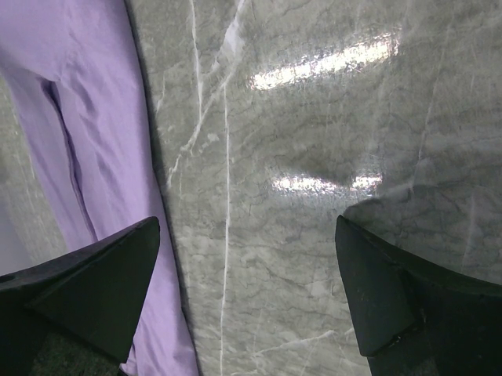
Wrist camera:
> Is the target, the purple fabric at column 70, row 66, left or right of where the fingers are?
left
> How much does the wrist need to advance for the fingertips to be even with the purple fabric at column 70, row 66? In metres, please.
0.144 metres
